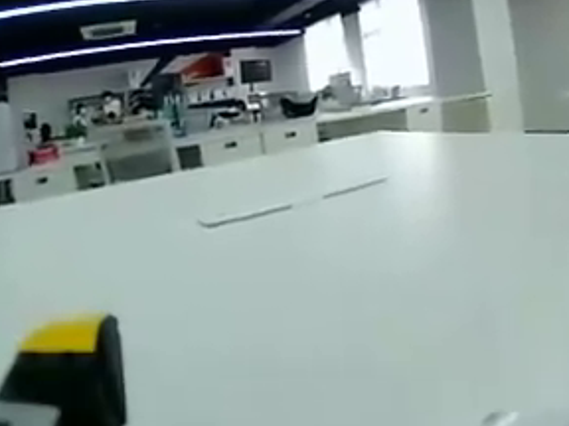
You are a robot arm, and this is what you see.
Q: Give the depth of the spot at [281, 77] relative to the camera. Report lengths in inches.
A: 244.2 in
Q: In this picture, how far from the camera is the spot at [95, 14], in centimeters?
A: 497.7 cm
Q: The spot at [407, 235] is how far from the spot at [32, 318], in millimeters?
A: 373 mm
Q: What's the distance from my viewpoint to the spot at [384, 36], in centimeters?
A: 561.0 cm
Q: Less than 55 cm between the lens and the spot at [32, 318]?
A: Yep
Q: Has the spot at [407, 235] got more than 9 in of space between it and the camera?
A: Yep
